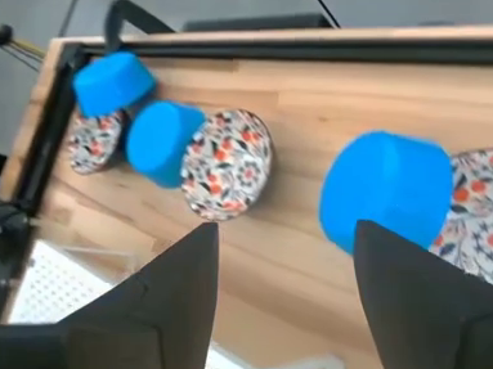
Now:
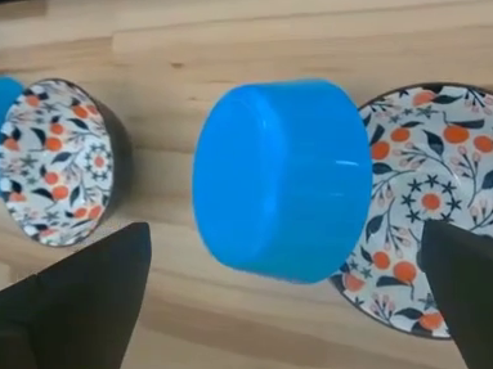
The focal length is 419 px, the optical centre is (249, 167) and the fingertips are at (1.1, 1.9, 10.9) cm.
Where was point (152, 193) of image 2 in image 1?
[282, 204]
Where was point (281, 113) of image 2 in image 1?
[397, 149]
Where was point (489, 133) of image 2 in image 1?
out of view
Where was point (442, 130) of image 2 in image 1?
out of view
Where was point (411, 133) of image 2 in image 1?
[486, 187]
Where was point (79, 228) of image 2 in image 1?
[226, 213]
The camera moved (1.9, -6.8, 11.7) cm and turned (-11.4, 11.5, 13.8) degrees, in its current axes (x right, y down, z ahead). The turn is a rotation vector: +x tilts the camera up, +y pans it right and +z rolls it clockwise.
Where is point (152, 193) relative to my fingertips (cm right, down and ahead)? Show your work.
Same point in image 1: (282, 204)
Lens distortion: small
Without the rotation = (282, 204) rotated by (11.4, -11.5, -13.8) degrees = (196, 122)
Shift in y = 122 − 193 = -71 px
Pixels from centre = 122 − 167 = -45 px
Depth = (focal length × move down − pixels from centre × move ahead) / shift = (419 × (-6.8) − (-45) × 11.7) / (-71) = (-2849.2 − (-526.5)) / (-71) = -2322.7 / (-71) = 32.7 cm
Right of the camera = (x − centre x) × depth / focal length = (152 − 249) × 32.7 / 419 = -7.6 cm
Down from the camera = (y − centre y) × depth / focal length = (193 − 167) × 32.7 / 419 = 2.0 cm
Offset = (right, down, depth) − fingertips = (-7.6, 2.0, 32.7) − (1.1, 1.9, 10.9) = (-8.7, 0.1, 21.8) cm
Between the fingers? no
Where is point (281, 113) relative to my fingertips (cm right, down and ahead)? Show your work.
Same point in image 1: (397, 149)
Lens distortion: small
Without the rotation = (397, 149) rotated by (11.4, -11.5, -13.8) degrees = (293, 42)
Shift in y = 42 − 113 = -71 px
Pixels from centre = 42 − 167 = -125 px
Depth = (focal length × move down − pixels from centre × move ahead) / shift = (419 × (-6.8) − (-125) × 11.7) / (-71) = (-2849.2 − (-1462.5)) / (-71) = -1386.7 / (-71) = 19.5 cm
Right of the camera = (x − centre x) × depth / focal length = (281 − 249) × 19.5 / 419 = 1.5 cm
Down from the camera = (y − centre y) × depth / focal length = (113 − 167) × 19.5 / 419 = -2.5 cm
Offset = (right, down, depth) − fingertips = (1.5, -2.5, 19.5) − (1.1, 1.9, 10.9) = (0.4, -4.4, 8.6) cm
Between the fingers? no
